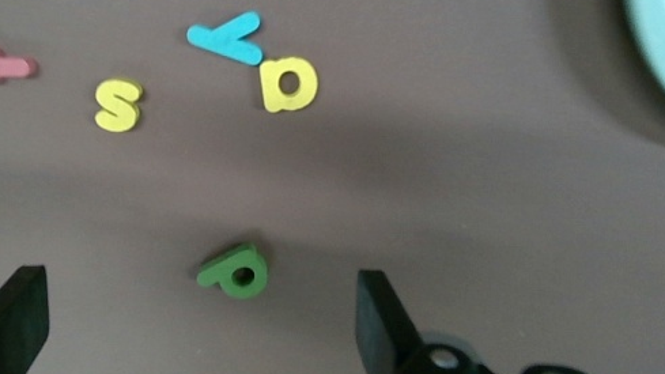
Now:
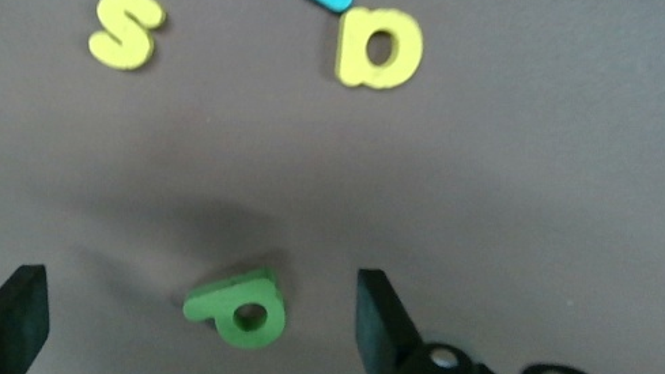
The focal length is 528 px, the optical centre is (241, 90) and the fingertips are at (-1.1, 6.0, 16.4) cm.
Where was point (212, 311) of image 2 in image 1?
[216, 277]
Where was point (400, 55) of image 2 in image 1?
[303, 85]
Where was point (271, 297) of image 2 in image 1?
[254, 261]
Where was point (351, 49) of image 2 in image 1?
[269, 88]
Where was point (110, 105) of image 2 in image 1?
[118, 156]
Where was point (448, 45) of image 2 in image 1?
[334, 72]
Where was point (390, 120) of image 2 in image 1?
[308, 129]
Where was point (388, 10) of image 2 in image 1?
[288, 57]
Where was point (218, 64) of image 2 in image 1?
[184, 115]
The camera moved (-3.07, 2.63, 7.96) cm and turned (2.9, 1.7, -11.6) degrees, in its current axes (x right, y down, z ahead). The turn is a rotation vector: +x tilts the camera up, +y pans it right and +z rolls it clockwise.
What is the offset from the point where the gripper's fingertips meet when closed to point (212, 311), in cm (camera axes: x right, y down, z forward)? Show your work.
In image 1: (216, 277)
Lens distortion: small
With the camera's turn undone = (216, 277) rotated by (-2.9, -1.7, 11.6) degrees = (159, 297)
Parallax in x = 159 - 212 = -53 px
Pixels from centre = 159 - 241 = -82 px
Depth = (focal length · move right - pixels from centre · move ahead) / parallax = (528 · (-3.07) - (-82) · 7.96) / (-53) = (-1620.96 - (-652.72)) / (-53) = -968.24 / (-53) = 18.3 cm
Right of the camera = (x - centre x) · depth / focal length = (212 - 241) · 18.3 / 528 = -1.0 cm
Down from the camera = (y - centre y) · depth / focal length = (311 - 90) · 18.3 / 528 = 7.7 cm
Offset = (right, down, depth) - fingertips = (-1.0, 7.7, 18.3) - (-1.1, 6.0, 16.4) = (0.1, 1.7, 1.9) cm
Would the fingertips close on that exact spot? no
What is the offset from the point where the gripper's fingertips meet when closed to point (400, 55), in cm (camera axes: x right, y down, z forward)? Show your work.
In image 1: (303, 85)
Lens distortion: small
With the camera's turn undone = (303, 85) rotated by (-2.9, -1.7, 11.6) degrees = (284, 123)
Parallax in x = 284 - 400 = -116 px
Pixels from centre = 284 - 241 = 43 px
Depth = (focal length · move right - pixels from centre · move ahead) / parallax = (528 · (-3.07) - 43 · 7.96) / (-116) = (-1620.96 - 342.28) / (-116) = -1963.24 / (-116) = 16.9 cm
Right of the camera = (x - centre x) · depth / focal length = (400 - 241) · 16.9 / 528 = 5.1 cm
Down from the camera = (y - centre y) · depth / focal length = (55 - 90) · 16.9 / 528 = -1.1 cm
Offset = (right, down, depth) - fingertips = (5.1, -1.1, 16.9) - (-1.1, 6.0, 16.4) = (6.2, -7.1, 0.5) cm
Would the fingertips close on that exact spot? no
